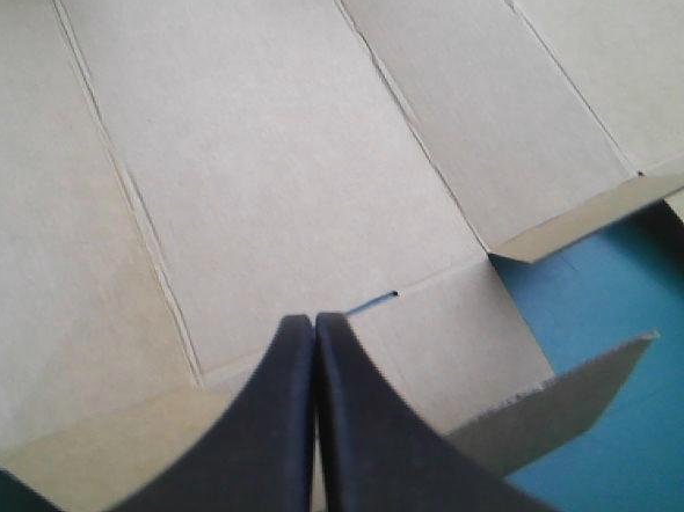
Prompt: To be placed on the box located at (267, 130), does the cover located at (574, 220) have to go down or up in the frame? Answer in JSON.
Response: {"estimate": "up"}

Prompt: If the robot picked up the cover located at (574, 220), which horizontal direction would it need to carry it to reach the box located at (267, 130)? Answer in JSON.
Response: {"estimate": "left"}

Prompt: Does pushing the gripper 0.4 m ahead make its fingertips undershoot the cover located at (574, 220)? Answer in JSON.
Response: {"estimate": false}

